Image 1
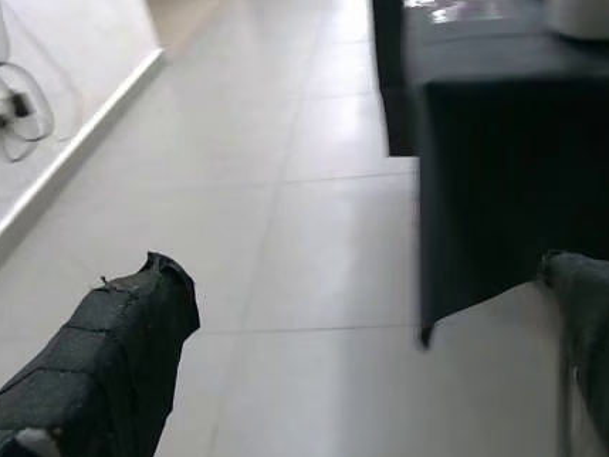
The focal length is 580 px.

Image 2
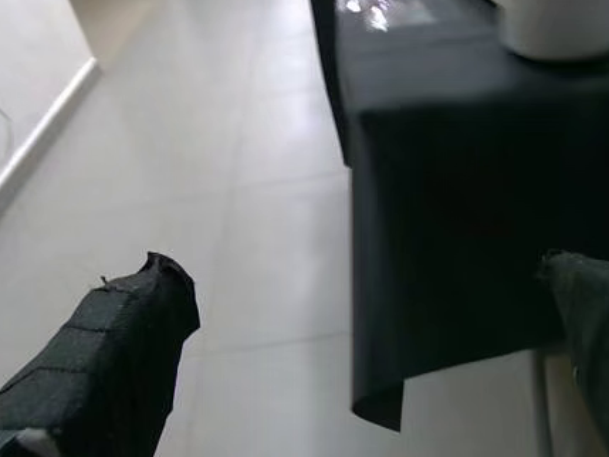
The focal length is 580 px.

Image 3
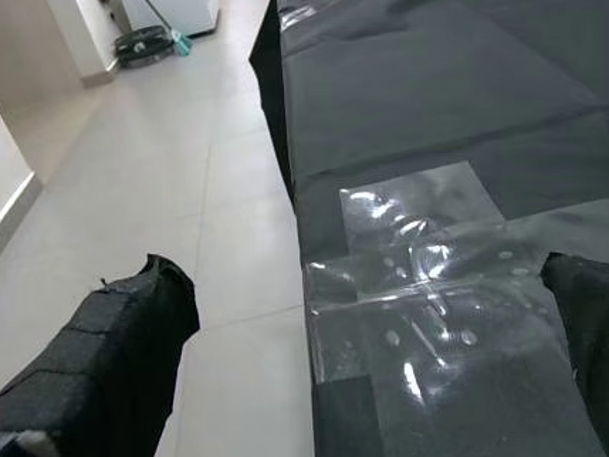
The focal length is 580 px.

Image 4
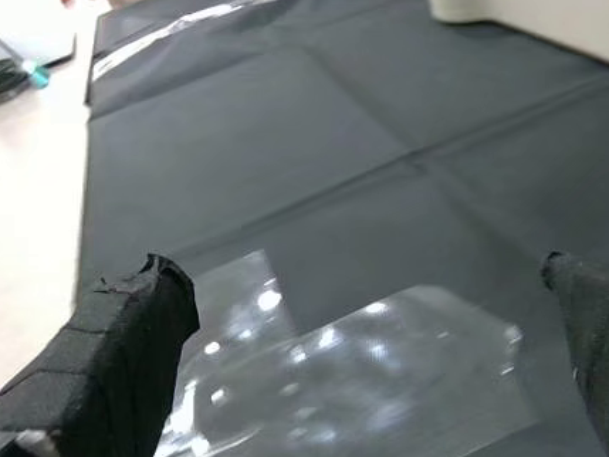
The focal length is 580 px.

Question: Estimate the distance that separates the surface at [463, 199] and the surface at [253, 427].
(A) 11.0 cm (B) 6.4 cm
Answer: A

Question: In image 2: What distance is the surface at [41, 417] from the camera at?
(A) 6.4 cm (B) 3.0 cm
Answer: A

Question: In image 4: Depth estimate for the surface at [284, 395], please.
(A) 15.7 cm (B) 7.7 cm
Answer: A

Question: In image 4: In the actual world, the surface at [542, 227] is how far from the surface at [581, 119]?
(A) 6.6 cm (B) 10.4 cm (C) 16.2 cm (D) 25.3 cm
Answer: A

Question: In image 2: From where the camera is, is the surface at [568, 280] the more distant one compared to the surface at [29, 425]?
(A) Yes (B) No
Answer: A

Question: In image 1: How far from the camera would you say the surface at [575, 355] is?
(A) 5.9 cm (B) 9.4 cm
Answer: B

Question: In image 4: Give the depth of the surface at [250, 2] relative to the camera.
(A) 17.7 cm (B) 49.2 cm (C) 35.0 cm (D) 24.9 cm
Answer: B

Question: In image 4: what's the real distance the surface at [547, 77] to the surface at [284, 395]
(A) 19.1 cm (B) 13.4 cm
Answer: A

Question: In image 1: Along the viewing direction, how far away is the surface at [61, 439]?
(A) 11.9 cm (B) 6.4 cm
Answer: B

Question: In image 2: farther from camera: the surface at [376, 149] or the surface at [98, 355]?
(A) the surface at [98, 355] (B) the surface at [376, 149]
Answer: B

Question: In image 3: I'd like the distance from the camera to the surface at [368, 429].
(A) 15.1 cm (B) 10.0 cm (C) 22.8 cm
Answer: A

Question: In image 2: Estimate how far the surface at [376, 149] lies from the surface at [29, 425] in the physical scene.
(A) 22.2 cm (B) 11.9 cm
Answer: A

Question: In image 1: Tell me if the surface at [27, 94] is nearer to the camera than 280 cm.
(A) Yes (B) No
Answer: A

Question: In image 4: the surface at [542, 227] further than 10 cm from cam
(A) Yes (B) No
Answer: A

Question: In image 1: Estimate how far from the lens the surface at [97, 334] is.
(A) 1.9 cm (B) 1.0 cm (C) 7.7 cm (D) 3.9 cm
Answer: C

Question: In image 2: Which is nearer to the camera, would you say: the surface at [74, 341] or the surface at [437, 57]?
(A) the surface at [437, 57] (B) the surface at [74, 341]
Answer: B

